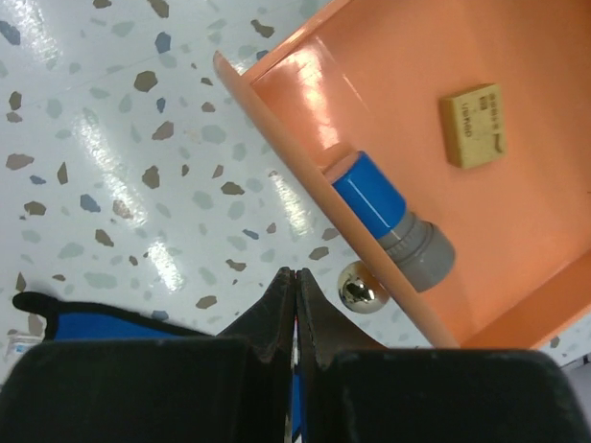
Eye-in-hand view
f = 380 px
> Give a pixel on a tiny tan cube, and its distance along the optical axis in millimeters. Return JSON.
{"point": [476, 124], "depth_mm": 163}
> How far is the spot at (511, 78) from me, looking through this camera in millimeters? Return JSON.
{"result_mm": 172}
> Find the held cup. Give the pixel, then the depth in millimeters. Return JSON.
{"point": null, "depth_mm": null}
> Along the viewing direction, how far away is the blue-grey stub in millimeters? Return JSON.
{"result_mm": 159}
